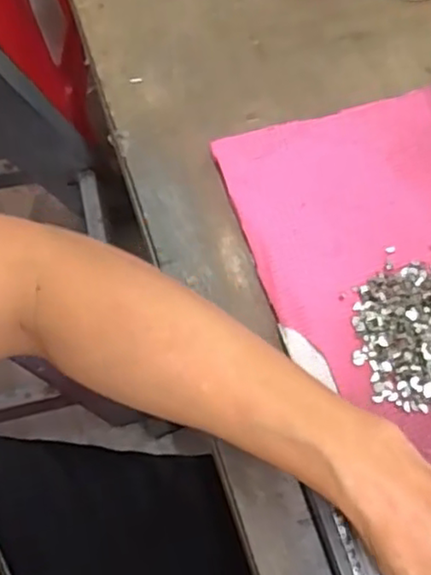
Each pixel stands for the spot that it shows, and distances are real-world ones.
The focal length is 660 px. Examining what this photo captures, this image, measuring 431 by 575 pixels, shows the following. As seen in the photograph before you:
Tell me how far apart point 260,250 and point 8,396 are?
0.625 meters

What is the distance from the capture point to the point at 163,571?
57.1cm

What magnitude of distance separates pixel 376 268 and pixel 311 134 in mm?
110

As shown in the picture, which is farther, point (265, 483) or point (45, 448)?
point (45, 448)

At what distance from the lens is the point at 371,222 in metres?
0.431

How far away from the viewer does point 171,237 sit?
43.8 cm

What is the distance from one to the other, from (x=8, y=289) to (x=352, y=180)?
238mm

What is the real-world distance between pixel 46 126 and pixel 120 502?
1.952 feet

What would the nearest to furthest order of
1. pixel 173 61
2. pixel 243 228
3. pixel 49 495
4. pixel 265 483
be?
pixel 265 483
pixel 243 228
pixel 173 61
pixel 49 495

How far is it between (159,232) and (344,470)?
212 mm

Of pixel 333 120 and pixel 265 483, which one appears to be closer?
pixel 265 483

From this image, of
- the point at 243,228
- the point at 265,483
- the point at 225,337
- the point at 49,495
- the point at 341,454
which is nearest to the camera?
the point at 341,454

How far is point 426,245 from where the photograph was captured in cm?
42.3

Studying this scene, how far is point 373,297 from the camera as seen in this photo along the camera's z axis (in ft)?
1.324

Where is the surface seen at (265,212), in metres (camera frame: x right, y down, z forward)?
(0.034, -0.049, 0.436)

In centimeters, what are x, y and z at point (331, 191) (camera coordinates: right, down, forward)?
(7.9, -6.4, 44.0)

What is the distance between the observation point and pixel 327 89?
480 millimetres

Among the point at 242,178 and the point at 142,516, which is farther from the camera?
the point at 142,516

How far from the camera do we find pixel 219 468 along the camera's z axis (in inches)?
15.19

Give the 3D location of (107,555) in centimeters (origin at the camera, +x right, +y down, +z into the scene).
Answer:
(-9.1, 23.0, 57.0)

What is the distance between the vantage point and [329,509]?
0.346m

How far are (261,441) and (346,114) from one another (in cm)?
26.0

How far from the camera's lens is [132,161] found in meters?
0.466
